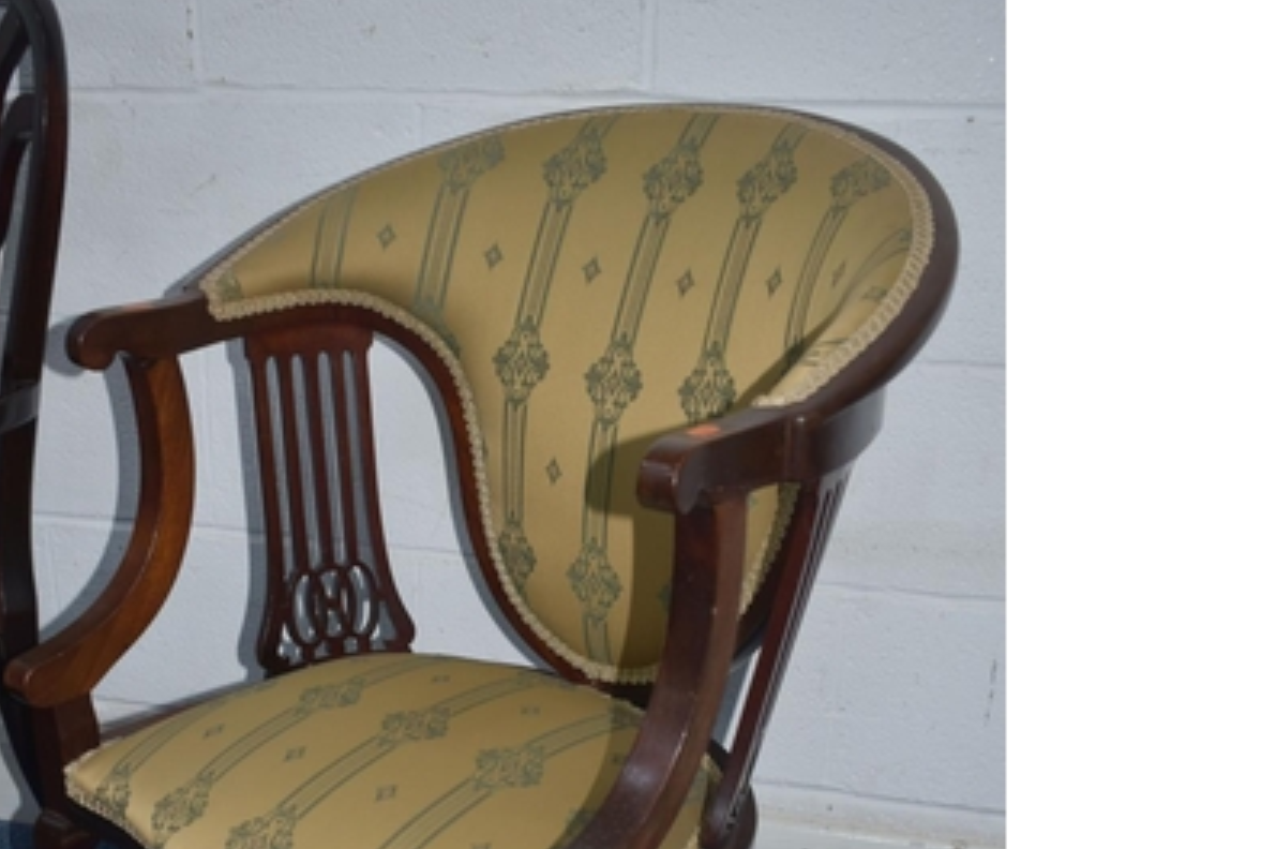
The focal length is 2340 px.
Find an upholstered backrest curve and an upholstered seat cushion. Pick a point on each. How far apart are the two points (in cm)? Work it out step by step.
Upholstered backrest curve: pixel (605, 319), depth ≈ 175.8 cm
Upholstered seat cushion: pixel (377, 808), depth ≈ 164.3 cm
Difference across the image ≈ 39.8 cm
Depth difference = 175.8 - 164.3 = 11.5 cm
Total distance = √(difference across the image² + depth difference²) = √(39.8² + 11.5²) = 41.4 cm
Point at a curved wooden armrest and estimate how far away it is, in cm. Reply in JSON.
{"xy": [689, 648], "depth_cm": 147.8}
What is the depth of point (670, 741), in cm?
148.9
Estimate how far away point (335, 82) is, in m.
2.065
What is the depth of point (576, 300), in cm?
176.8
